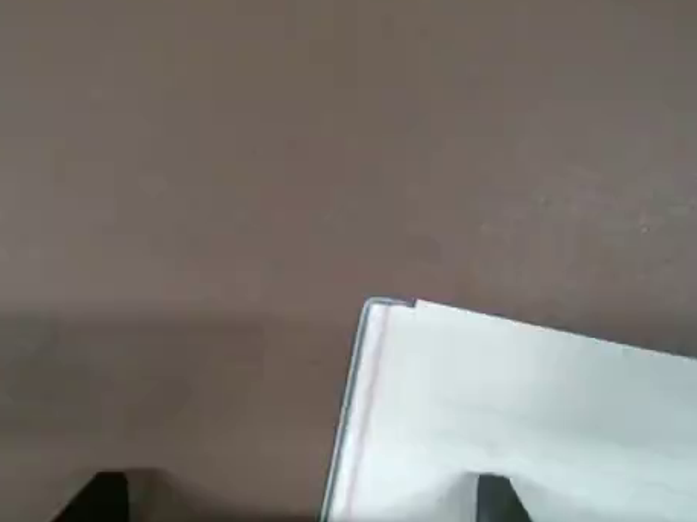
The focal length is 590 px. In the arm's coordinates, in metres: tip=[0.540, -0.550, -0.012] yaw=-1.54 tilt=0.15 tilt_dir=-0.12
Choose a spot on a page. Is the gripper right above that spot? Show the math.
Page: at (665, 464)
Spot straight below the gripper: (304, 482)
Error right in the picture ≈ 0.086 m
Error up in the picture ≈ 0.008 m
Picture right, in the arm's axes = (cos(yaw), sin(yaw)) = (cos(-1.54), sin(-1.54)) = (0.031, -1.000)
Picture up, in the arm's axes = (-sin(yaw), cos(yaw)) = (1.000, 0.031)
Move = error right × picture right + error up × picture up = 0.086 × (0.031, -1.000) + 0.008 × (1.000, 0.031) = (0.011, -0.086) m
Target = tip + move = (0.540, -0.550) + (0.011, -0.086) = (0.551, -0.636) m
Length of the move = √(0.011² + (-0.086)²) = 0.087 m
Lined up (within 0.02 m)? 0.087 ≥ 0.02, so no
